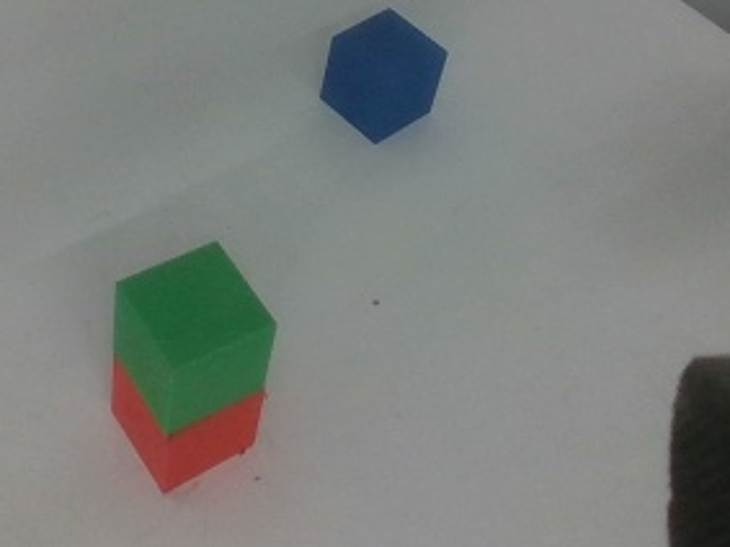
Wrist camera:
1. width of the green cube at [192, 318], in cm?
It measures about 6.6 centimeters.
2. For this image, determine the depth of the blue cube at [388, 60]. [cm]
Estimated at 67.0 centimeters.
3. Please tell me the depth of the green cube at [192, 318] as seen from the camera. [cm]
Estimated at 47.3 centimeters.
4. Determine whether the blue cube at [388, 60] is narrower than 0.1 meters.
Yes
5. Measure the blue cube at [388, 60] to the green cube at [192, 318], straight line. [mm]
About 251 millimeters.
